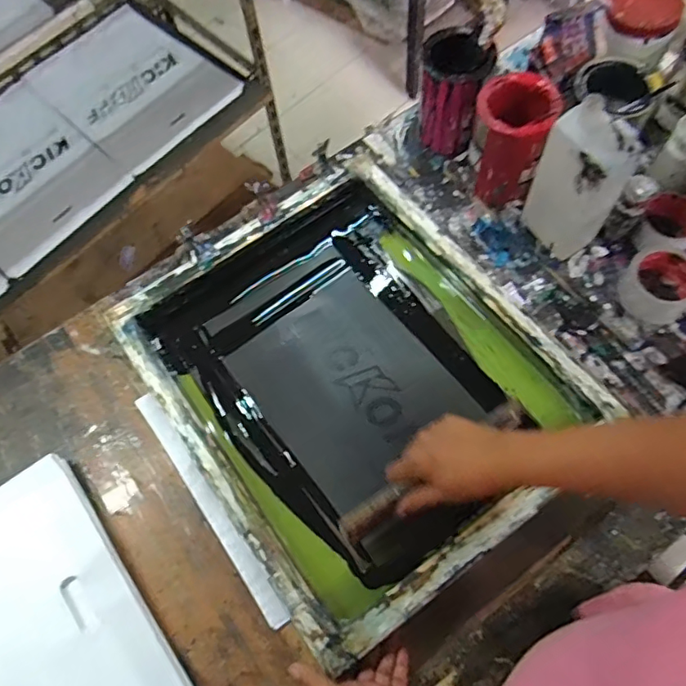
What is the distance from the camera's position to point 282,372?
767 mm

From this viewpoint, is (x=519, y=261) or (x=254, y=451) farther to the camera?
(x=519, y=261)

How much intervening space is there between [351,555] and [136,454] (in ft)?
1.082

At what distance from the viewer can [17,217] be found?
57.07 inches

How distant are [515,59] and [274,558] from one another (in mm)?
920

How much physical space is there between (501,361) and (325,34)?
2034mm

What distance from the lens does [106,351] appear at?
2.733 feet

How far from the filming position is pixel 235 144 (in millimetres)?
2041

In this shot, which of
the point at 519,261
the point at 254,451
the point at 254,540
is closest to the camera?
the point at 254,540

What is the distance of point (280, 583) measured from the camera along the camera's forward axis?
622 millimetres

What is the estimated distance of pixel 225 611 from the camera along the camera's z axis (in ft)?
2.206

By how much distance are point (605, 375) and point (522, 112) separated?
1.236 ft

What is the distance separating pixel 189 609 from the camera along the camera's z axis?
681 mm

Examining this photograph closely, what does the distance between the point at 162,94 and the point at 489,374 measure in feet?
4.162

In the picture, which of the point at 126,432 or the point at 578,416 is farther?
the point at 126,432

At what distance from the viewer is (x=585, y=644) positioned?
0.364 meters

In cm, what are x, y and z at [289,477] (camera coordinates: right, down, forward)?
(-6.8, 17.4, 71.1)

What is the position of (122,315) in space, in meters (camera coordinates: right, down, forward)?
(-0.315, -0.039, 0.800)

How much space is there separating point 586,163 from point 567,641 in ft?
1.687

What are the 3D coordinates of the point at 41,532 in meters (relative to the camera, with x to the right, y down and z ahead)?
(-0.380, 0.240, 0.698)

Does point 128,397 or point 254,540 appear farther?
point 128,397

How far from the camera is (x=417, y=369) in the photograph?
75.5 cm

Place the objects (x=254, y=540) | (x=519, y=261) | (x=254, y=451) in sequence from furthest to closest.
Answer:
(x=519, y=261) → (x=254, y=451) → (x=254, y=540)
